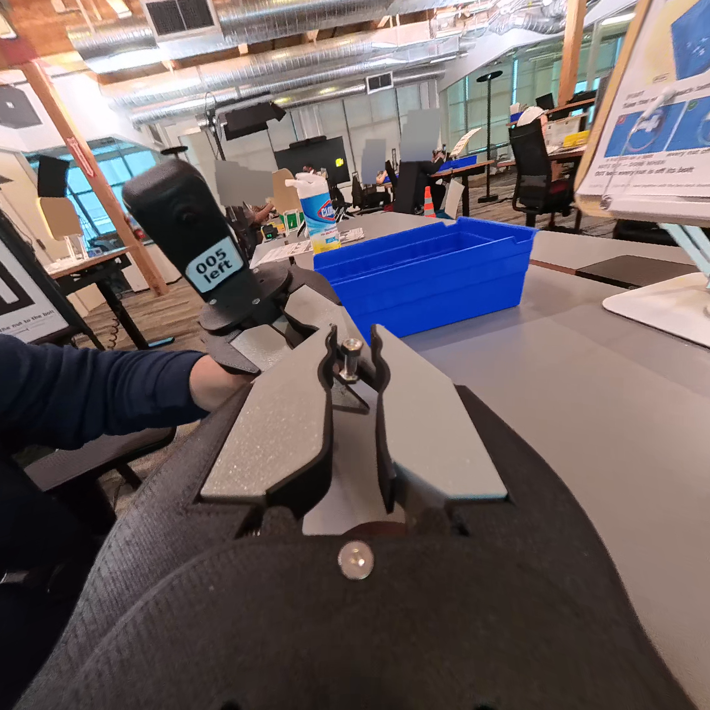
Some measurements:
- How much distance separates the camera from the wipes canister near (318, 219)? Give it in centimetres. Digits only.
= 80.2
- depth from camera for the small silver bolt near (352, 357)
Give it in centimetres. Digits only.
= 14.0
- In this picture, how far from the camera is the blue bin near (422, 292)? Give it in centimetres. Digits only.
= 38.3
- I need to know which is nearer the camera, pixel (503, 479) or pixel (107, 387).
= pixel (503, 479)
- what depth is pixel (210, 54) at
Give it in centimetres. Digits only.
= 454.3
- Give the depth of pixel (132, 195) relative to the camera. Give it in centimetres. Digits only.
= 15.8
- In this picture, how far from the camera is pixel (121, 385)? Give it in centimetres. Digits only.
= 36.0
- Which of the two, pixel (299, 5) or pixel (113, 351), is further from the camera?
= pixel (299, 5)
